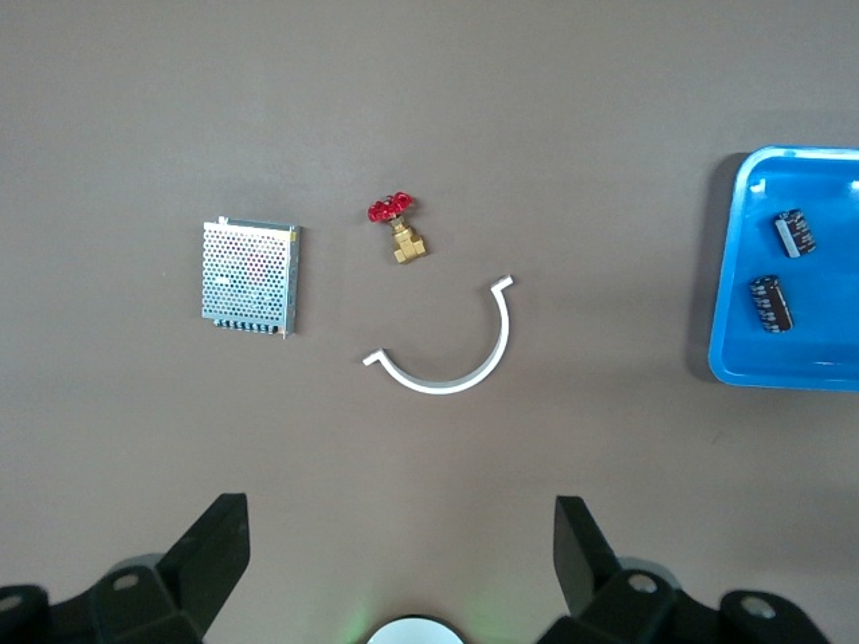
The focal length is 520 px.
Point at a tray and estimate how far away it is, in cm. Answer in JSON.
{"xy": [812, 180], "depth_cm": 57.4}
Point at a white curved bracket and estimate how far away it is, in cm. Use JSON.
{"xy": [463, 383], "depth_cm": 61.8}
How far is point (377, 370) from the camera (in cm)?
64.2
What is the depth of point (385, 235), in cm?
60.9
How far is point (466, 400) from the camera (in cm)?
64.4
